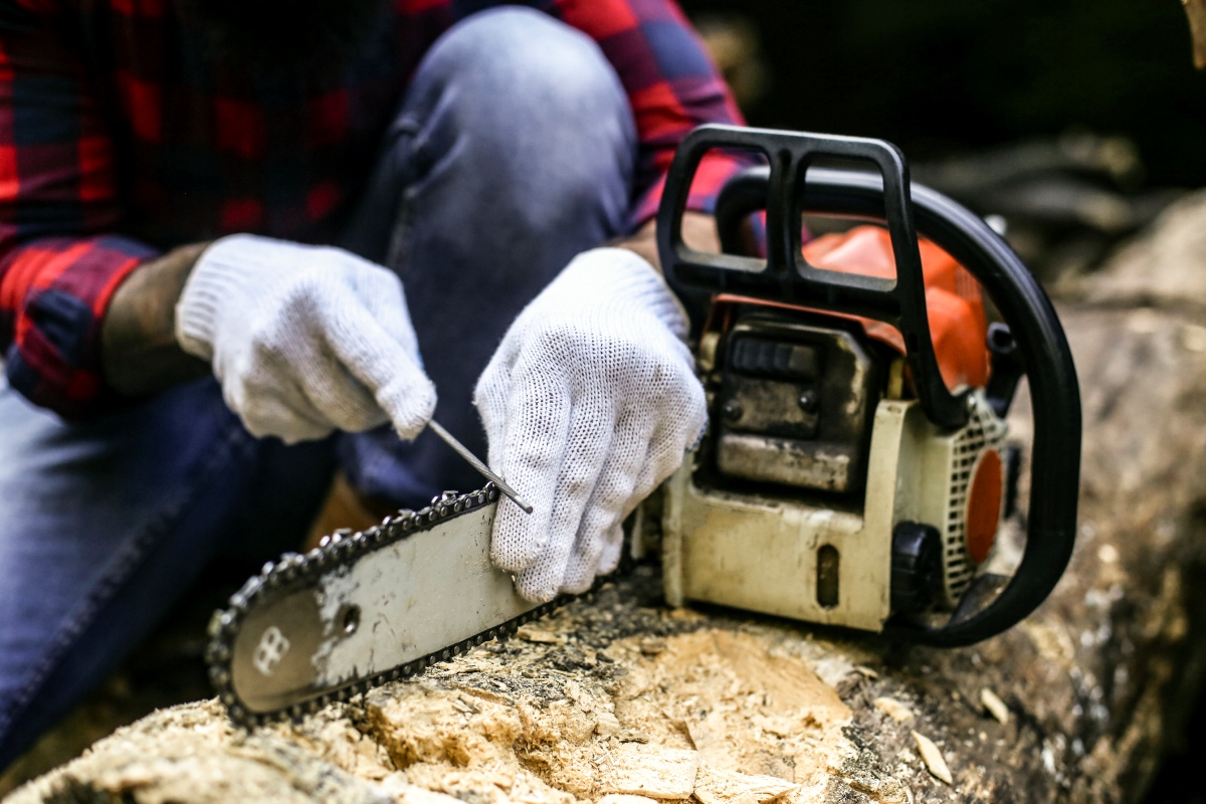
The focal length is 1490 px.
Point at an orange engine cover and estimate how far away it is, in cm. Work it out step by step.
Position in the image: (939, 297)
Opposite edges: (822, 235), (987, 356)
Span in the image = sqrt((987 - 822)^2 + (356 - 235)^2) = 205 px
True span ≈ 11.8 cm
Depth = focal length * true span / span in the image = 1490 * 11.8 / 205 = 85.8 cm
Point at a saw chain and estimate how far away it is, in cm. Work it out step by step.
Position in the image: (325, 566)
Opposite edges: (209, 666), (498, 496)
Span in the image = sqrt((498 - 209)^2 + (666 - 496)^2) = 335 px
True span ≈ 14.9 cm
Depth = focal length * true span / span in the image = 1490 * 14.9 / 335 = 66.3 cm
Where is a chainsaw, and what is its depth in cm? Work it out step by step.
Position in the image: (773, 463)
Opposite edges: (212, 680), (1056, 319)
Span in the image = sqrt((1056 - 212)^2 + (680 - 319)^2) = 918 px
True span ≈ 49.5 cm
Depth = focal length * true span / span in the image = 1490 * 49.5 / 918 = 80.3 cm
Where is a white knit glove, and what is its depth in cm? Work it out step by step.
Position in the image: (585, 417)
Opposite edges: (542, 600), (628, 251)
Span in the image = sqrt((628 - 542)^2 + (600 - 251)^2) = 359 px
True span ≈ 18.6 cm
Depth = focal length * true span / span in the image = 1490 * 18.6 / 359 = 77.2 cm
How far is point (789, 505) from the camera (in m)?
0.818
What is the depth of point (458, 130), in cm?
94.8
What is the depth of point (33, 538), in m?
0.961
